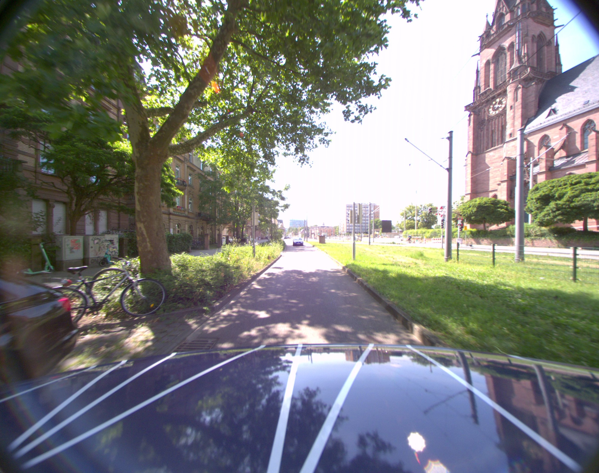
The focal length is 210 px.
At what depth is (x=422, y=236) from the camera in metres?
49.8

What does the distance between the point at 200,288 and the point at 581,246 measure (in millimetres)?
36267

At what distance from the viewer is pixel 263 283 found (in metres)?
7.47

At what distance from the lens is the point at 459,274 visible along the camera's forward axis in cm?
836

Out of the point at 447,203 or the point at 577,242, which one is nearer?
the point at 447,203

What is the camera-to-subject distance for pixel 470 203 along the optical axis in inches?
1321

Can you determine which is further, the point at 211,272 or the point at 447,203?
the point at 447,203

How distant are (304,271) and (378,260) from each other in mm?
6050

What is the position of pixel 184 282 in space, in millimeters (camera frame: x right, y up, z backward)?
(-2878, -1066, -5192)

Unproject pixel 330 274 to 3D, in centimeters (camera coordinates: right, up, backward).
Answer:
(128, -151, -908)

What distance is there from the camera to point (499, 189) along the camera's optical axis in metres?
40.6

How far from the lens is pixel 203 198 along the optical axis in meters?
31.7

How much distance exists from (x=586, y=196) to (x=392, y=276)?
27.9 meters

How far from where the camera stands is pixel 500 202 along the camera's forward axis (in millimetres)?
32422

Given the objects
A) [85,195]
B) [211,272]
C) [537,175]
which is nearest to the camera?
[211,272]

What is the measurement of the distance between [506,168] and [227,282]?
52913 millimetres

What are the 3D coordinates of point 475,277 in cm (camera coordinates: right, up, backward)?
(649, -144, -782)

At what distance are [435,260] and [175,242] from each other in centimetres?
1858

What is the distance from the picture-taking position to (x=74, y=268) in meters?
8.76

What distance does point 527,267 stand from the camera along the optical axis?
10766mm

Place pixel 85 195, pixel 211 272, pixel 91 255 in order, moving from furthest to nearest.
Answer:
pixel 85 195 > pixel 91 255 > pixel 211 272

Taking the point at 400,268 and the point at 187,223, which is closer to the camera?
the point at 400,268

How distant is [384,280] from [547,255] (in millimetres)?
20600
